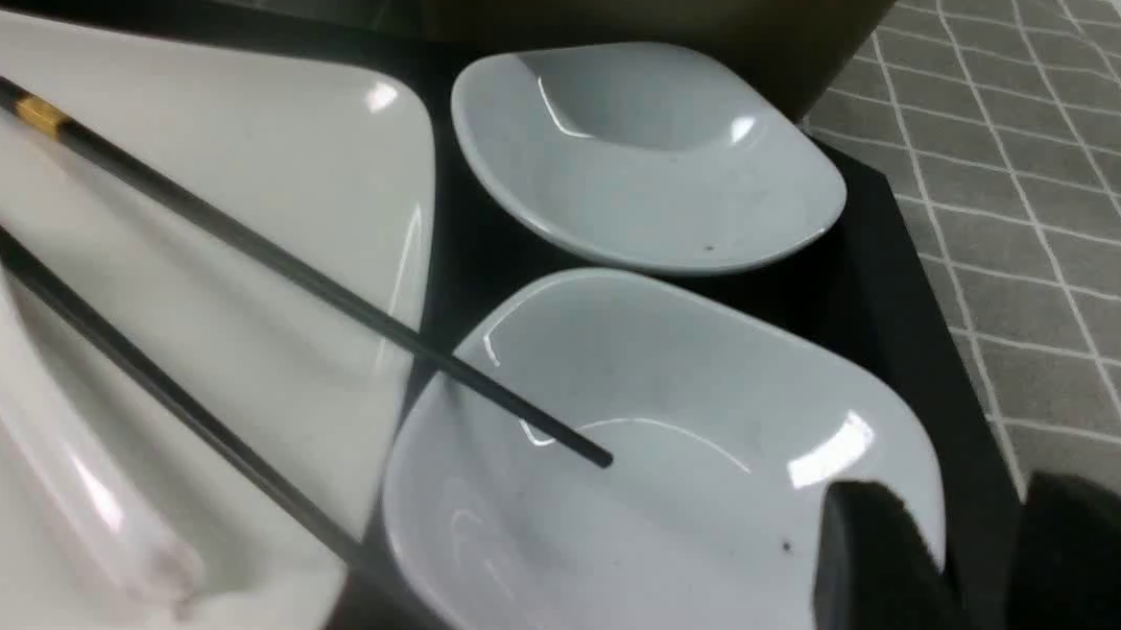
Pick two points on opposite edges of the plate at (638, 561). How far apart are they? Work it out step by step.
Actual size ≈ 14.1 cm
Edge pixels: (389, 464), (935, 464)
Size in the image = 935 − 389 = 546 px
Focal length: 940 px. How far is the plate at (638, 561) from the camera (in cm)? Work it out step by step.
Depth = focal length × actual size ÷ size in the image = 940 × 14.1 ÷ 546 = 24.3 cm
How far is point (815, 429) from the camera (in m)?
0.268
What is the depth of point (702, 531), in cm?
24.5
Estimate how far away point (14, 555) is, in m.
0.198
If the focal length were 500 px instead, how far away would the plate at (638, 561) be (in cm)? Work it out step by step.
Depth = focal length × actual size ÷ size in the image = 500 × 14.1 ÷ 546 = 12.9 cm
